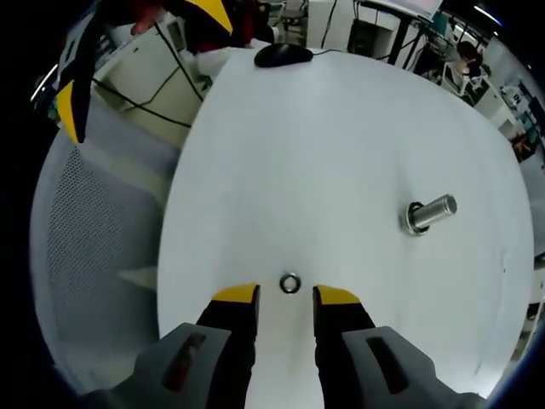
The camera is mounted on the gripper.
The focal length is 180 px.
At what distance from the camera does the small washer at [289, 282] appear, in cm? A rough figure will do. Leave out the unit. 15
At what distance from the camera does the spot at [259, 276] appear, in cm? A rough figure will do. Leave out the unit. 15
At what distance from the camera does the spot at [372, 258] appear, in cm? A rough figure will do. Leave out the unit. 15
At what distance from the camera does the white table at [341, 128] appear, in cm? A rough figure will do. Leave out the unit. 19
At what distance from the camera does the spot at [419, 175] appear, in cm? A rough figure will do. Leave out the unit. 17
